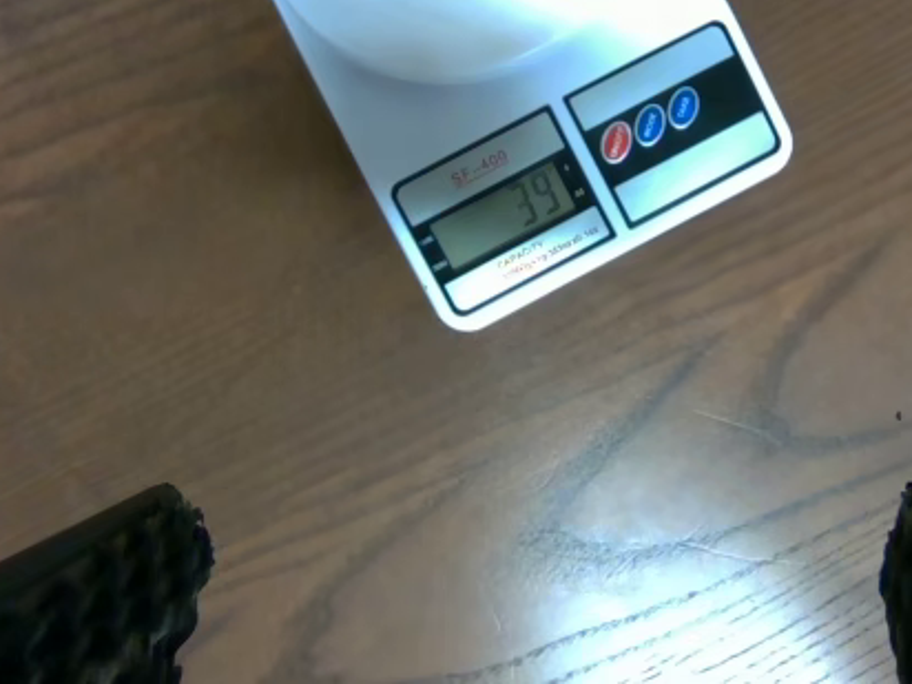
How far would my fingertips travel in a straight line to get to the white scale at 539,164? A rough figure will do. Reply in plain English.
The fingertips are 8 in from the white scale at 539,164.
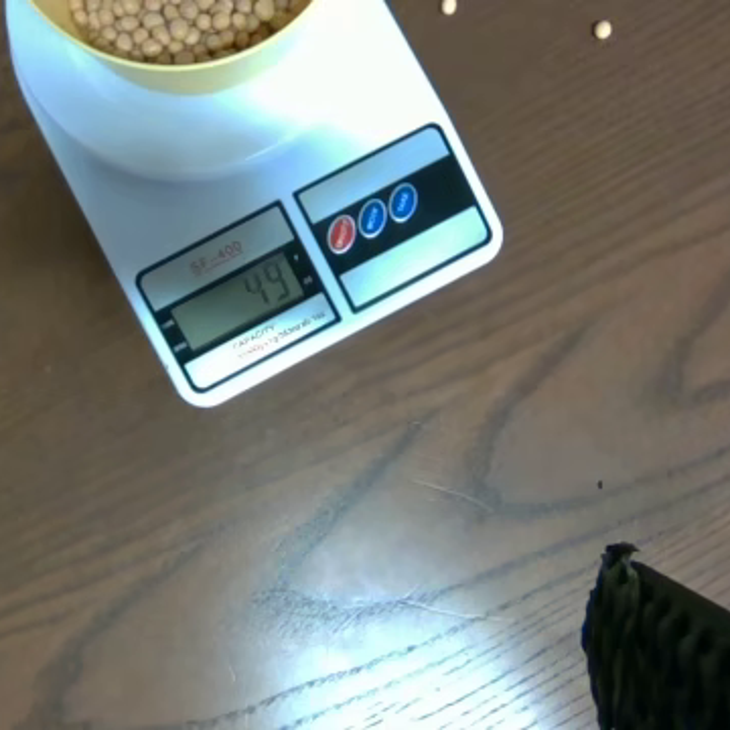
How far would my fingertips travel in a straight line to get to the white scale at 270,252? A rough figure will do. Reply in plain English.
The fingertips are 8 in from the white scale at 270,252.
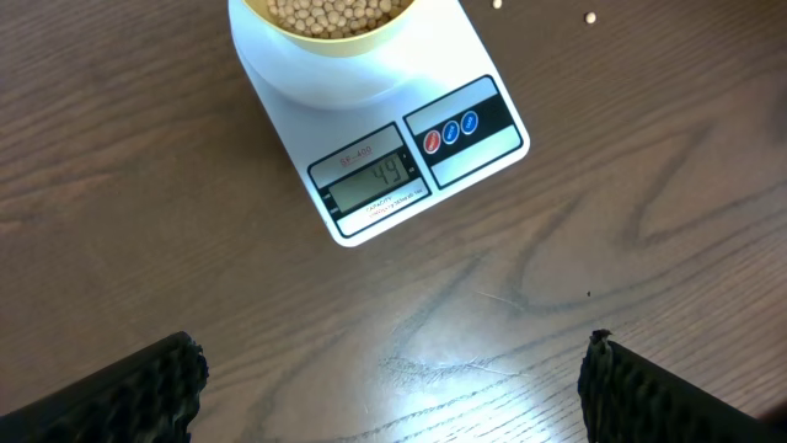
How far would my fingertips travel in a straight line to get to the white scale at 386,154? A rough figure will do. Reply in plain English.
The fingertips are 8 in from the white scale at 386,154.
